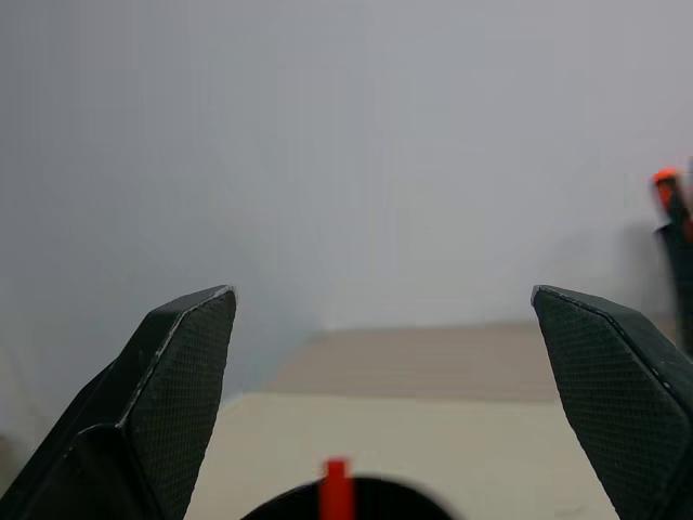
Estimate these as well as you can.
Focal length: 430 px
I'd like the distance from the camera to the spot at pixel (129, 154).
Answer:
roughly 800 mm
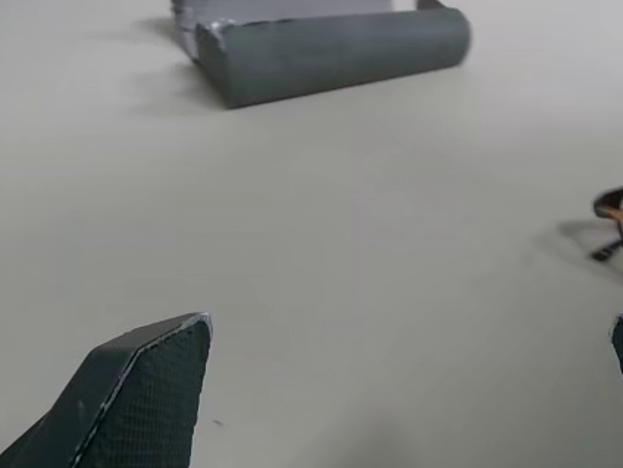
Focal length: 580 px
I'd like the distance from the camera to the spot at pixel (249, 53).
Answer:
roughly 302 mm
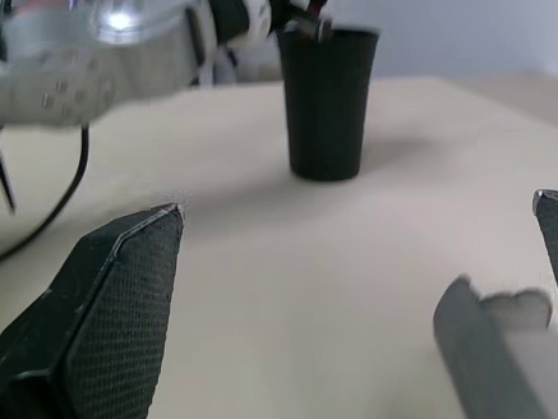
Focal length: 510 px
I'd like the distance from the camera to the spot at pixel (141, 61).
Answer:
roughly 280 mm
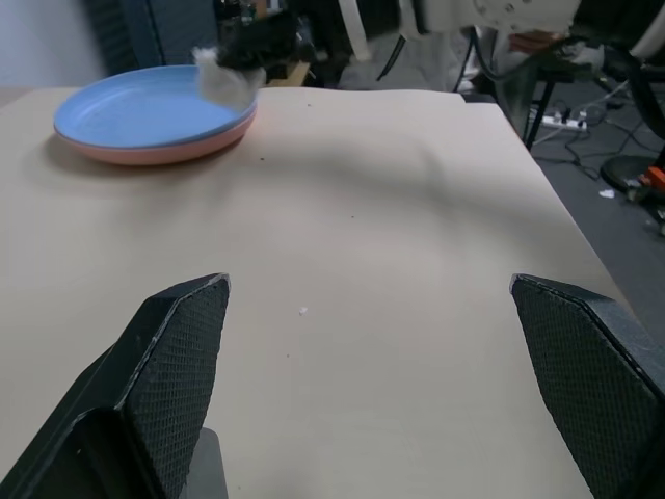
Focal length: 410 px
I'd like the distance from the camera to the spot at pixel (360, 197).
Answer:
roughly 332 mm
